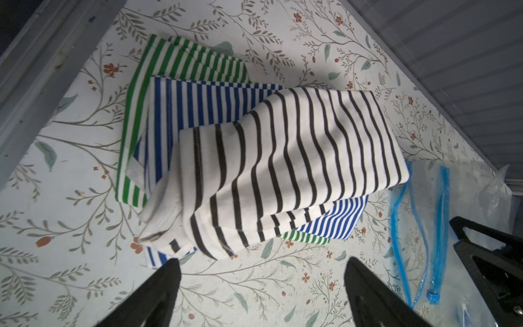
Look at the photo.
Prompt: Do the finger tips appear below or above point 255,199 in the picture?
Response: The finger tips appear below point 255,199 in the picture.

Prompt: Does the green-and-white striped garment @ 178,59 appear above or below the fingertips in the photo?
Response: The green-and-white striped garment @ 178,59 appears above the fingertips in the photo.

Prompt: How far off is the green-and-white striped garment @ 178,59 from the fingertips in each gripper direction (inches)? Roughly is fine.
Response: 3 inches to the left, 4 inches up and 6 inches forward, relative to the hand.

